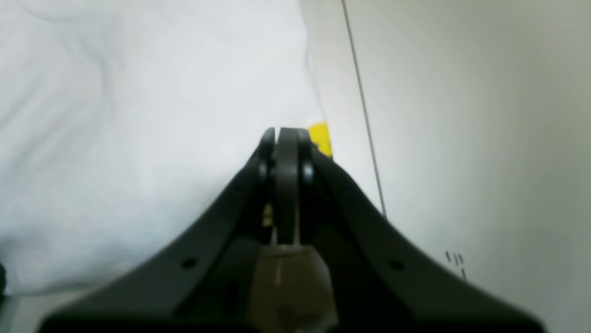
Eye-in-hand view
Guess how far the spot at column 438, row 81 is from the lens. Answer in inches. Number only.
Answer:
7.2
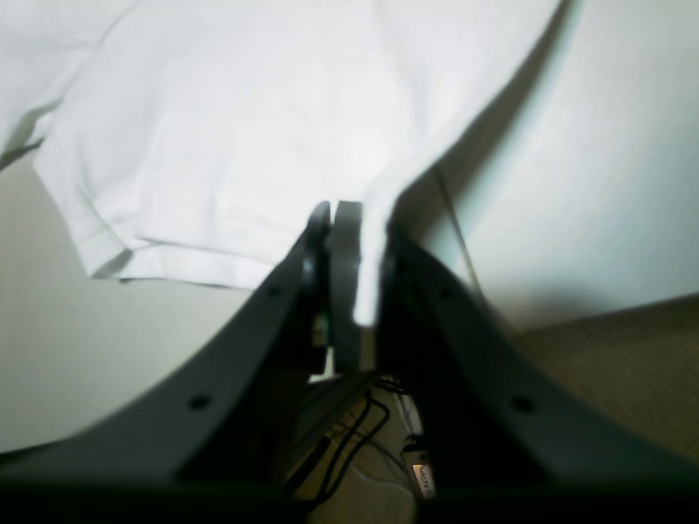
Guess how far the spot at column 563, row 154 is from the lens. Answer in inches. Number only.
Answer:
3.9
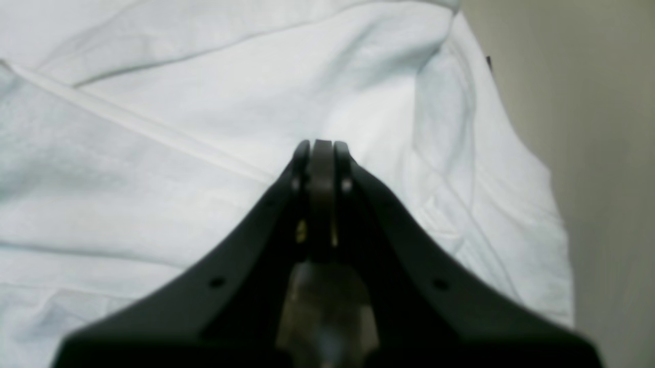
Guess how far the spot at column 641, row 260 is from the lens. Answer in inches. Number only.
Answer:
6.5
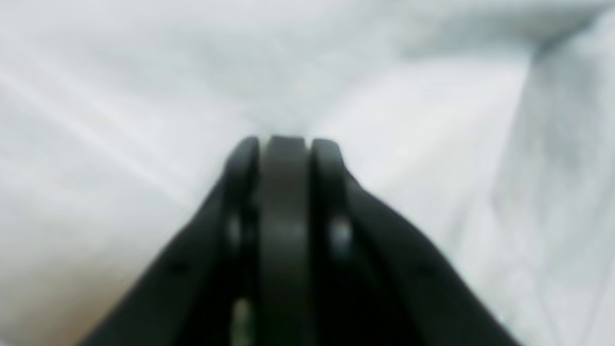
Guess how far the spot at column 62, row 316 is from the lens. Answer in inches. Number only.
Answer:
4.9
